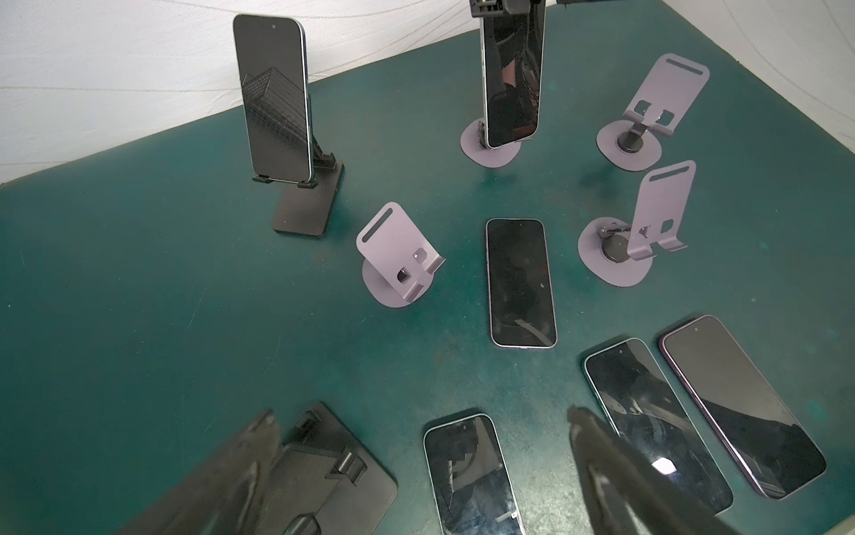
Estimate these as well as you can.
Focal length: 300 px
- What sideways direction in this view does the standing phone need to be moved for it to be in line with the gripper?
- Left.
- which way vertically in the image should the gripper go to move toward the standing phone, down or up?
- Up.
- To widen the gripper's gap from the black phone stand located at (x=306, y=207), is a move to the left or to the right needed?
- Right.
- To reach the standing phone, which vertical direction in the picture must the black phone stand located at (x=306, y=207) travel?
- Up.
